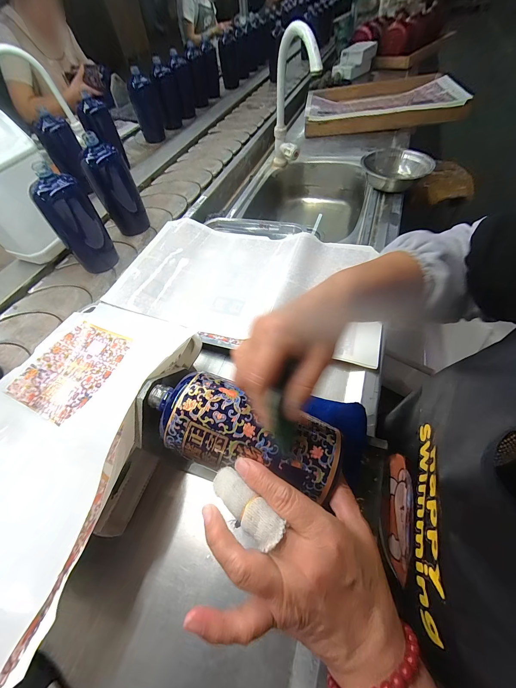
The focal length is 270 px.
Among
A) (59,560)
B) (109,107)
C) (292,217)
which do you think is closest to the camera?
(59,560)

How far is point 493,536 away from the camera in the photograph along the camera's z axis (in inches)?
5.42

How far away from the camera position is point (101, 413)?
0.34 meters

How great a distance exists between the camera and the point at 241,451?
224 millimetres

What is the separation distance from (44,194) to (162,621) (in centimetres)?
62.7

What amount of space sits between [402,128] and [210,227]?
768mm

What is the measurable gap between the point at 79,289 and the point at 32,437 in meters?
0.33

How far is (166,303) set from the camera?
0.52 meters

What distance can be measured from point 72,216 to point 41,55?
162.0cm

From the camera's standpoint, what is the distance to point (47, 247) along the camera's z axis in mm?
547

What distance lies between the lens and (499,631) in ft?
0.46

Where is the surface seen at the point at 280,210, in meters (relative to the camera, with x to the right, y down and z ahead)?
(0.076, -0.449, 0.895)

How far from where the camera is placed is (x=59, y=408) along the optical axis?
366 millimetres

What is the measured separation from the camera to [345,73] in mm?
1369

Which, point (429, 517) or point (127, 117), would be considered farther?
point (127, 117)

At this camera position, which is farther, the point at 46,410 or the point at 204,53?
the point at 204,53

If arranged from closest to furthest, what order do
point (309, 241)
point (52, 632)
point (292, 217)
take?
1. point (52, 632)
2. point (309, 241)
3. point (292, 217)

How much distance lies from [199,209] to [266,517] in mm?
692

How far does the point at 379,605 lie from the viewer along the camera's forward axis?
175 mm

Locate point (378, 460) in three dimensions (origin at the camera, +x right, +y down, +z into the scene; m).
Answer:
(0.137, 0.132, 0.302)

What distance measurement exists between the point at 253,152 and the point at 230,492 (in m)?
1.01

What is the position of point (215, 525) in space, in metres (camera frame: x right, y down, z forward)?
(-0.030, 0.126, 0.185)

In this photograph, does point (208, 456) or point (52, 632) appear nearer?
point (208, 456)
